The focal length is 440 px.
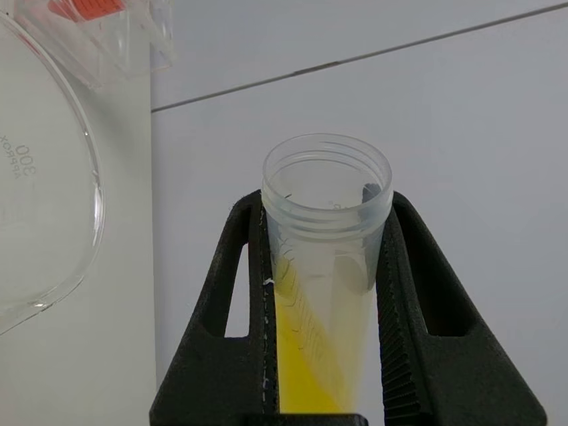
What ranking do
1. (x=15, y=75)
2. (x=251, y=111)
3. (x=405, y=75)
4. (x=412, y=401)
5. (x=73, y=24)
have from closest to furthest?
1. (x=412, y=401)
2. (x=15, y=75)
3. (x=73, y=24)
4. (x=405, y=75)
5. (x=251, y=111)

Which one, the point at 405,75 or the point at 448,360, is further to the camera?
the point at 405,75

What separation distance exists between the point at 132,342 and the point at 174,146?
0.197m

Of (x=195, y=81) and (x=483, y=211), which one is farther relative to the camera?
(x=195, y=81)

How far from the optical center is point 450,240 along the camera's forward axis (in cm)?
34.8

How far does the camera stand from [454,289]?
77mm

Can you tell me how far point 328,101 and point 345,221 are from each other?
0.343 metres

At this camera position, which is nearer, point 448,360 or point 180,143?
point 448,360

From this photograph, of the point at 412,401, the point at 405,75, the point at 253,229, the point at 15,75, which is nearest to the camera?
the point at 412,401

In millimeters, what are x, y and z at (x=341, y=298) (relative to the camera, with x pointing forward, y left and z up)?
(99, -13, -20)

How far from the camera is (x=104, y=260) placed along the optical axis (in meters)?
0.315

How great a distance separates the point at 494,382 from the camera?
6.1 centimetres

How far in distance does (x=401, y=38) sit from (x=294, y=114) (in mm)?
124

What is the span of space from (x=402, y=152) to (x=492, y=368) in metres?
0.334

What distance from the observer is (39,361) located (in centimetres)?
23.5

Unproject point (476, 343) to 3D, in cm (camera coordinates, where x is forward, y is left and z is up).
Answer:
(6.7, -3.0, -2.0)

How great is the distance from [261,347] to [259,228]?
0.033 m

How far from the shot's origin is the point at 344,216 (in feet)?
0.287

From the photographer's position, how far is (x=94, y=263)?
0.991 feet

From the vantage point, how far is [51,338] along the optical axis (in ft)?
0.811

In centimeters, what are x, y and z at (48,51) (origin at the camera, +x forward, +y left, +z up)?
(30.3, 16.3, 11.2)

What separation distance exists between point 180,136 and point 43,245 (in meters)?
0.208

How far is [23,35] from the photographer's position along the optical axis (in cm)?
27.5
